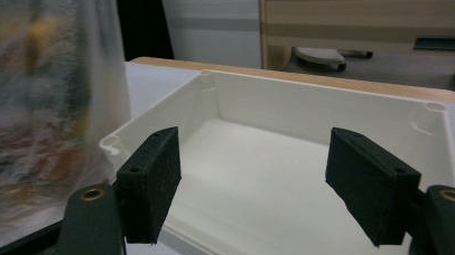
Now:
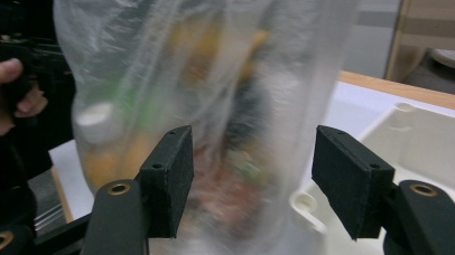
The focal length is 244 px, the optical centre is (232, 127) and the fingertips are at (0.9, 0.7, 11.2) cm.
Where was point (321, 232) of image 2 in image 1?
[114, 154]
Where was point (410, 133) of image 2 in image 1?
[216, 92]
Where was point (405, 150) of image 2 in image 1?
[218, 106]
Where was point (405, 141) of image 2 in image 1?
[215, 99]
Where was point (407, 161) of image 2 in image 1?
[224, 115]
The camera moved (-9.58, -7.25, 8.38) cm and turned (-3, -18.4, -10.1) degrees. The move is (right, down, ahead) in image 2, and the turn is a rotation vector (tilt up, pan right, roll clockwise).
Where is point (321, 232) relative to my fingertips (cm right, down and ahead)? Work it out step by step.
In image 1: (114, 154)
Lens distortion: small
Without the rotation = (114, 154) rotated by (3, 18.4, 10.1) degrees = (199, 127)
Disparity in x = 199 - 321 = -122 px
Pixels from centre = 199 - 232 = -33 px
Depth = (focal length * move right - pixels from centre * move ahead) / disparity = (244 * (-9.58) - (-33) * 8.38) / (-122) = (-2337.52 - (-276.54)) / (-122) = -2060.98 / (-122) = 16.9 cm
Right of the camera = (x - centre x) * depth / focal length = (321 - 232) * 16.9 / 244 = 6.2 cm
Down from the camera = (y - centre y) * depth / focal length = (232 - 127) * 16.9 / 244 = 7.3 cm
From the fingertips = (right, down, depth) - fingertips = (6.2, 7.3, 16.9) - (0.9, 0.7, 11.2) = (5.3, 6.6, 5.7) cm
If I closed now, would that point be between the fingertips? no
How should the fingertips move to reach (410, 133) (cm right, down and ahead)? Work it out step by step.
In image 1: (216, 92)
Lens distortion: small
Without the rotation = (216, 92) rotated by (3, 18.4, 10.1) degrees = (304, 82)
Disparity in x = 304 - 410 = -106 px
Pixels from centre = 304 - 232 = 72 px
Depth = (focal length * move right - pixels from centre * move ahead) / disparity = (244 * (-9.58) - 72 * 8.38) / (-106) = (-2337.52 - 603.36) / (-106) = -2940.88 / (-106) = 27.7 cm
Right of the camera ~ 20.4 cm
Down from the camera ~ 0.7 cm
From the fingertips = (right, down, depth) - fingertips = (20.4, 0.7, 27.7) - (0.9, 0.7, 11.2) = (19.5, 0.0, 16.5) cm
If I closed now, would that point be between the fingertips? no
